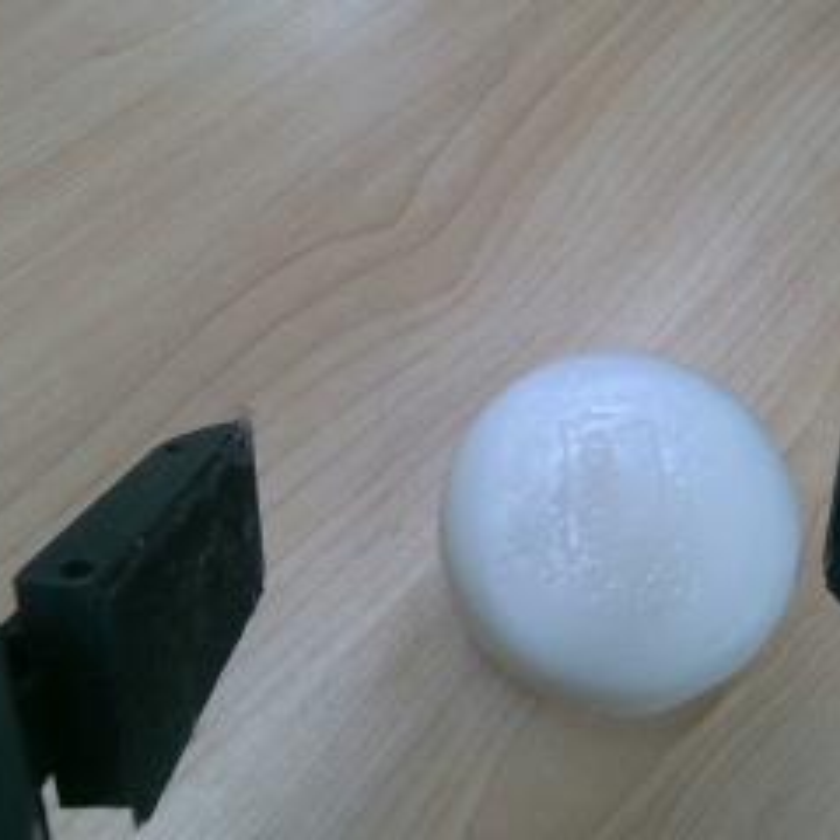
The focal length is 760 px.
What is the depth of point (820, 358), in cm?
17.8
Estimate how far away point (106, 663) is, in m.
0.07
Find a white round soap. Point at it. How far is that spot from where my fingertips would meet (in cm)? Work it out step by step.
Where the fingertips would meet: pixel (530, 470), depth ≈ 11.4 cm
White round soap: pixel (621, 530), depth ≈ 12.9 cm
Forward = object depth - fingertip depth = 12.9 - 11.4 = 1.5 cm
Right of the fingertips ≈ 1.7 cm
Down from the fingertips ≈ 1.1 cm
Distance = √(forward² + right² + down²) = √(1.5² + 1.7² + 1.1²) = 2.5 cm
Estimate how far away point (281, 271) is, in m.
0.19
